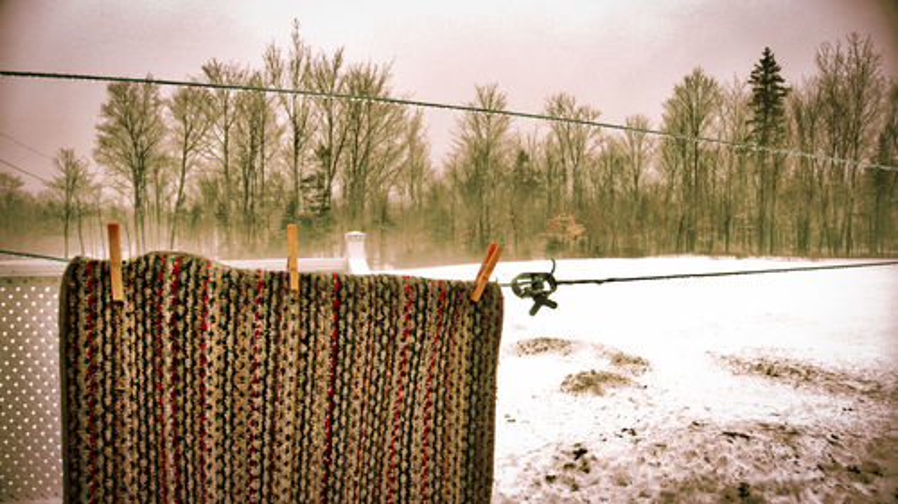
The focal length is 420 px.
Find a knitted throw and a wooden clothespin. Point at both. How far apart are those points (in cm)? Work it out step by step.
Knitted throw: at (275, 386), depth ≈ 48.1 cm
Wooden clothespin: at (115, 262), depth ≈ 43.9 cm
Gap in the image plane ≈ 20.9 cm
Depth gap = 48.1 - 43.9 = 4.2 cm
Total distance = √(gap in the image plane² + depth gap²) = √(20.9² + 4.2²) = 21.3 cm
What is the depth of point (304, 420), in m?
0.492
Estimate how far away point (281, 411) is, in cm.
48.3
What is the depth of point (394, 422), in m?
0.520
